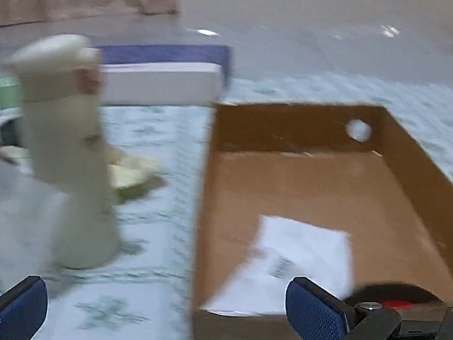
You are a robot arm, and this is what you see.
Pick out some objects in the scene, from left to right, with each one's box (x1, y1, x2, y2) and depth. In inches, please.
- white cylindrical container: [7, 34, 120, 270], 11.8 in
- white paper: [202, 216, 354, 316], 12.6 in
- black round object: [346, 282, 439, 306], 10.5 in

